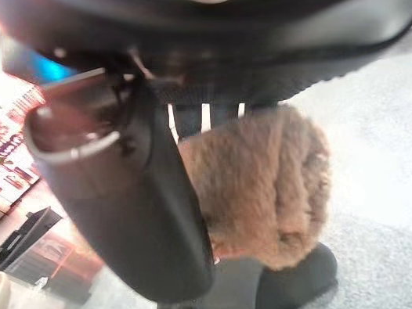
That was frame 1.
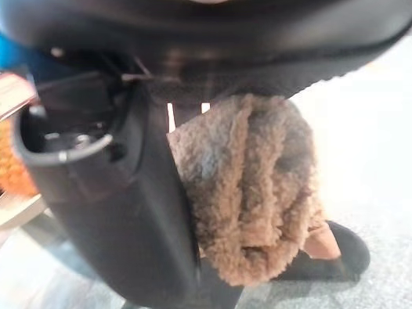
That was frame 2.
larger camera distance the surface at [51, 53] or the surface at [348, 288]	the surface at [348, 288]
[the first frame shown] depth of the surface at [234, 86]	7 cm
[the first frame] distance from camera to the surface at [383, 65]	69 cm
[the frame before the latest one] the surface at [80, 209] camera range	6 cm
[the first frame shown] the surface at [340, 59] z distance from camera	6 cm
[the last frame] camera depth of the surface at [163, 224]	7 cm
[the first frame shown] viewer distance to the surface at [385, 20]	5 cm
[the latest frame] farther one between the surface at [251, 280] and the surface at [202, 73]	the surface at [251, 280]
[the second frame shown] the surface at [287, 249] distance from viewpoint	8 cm
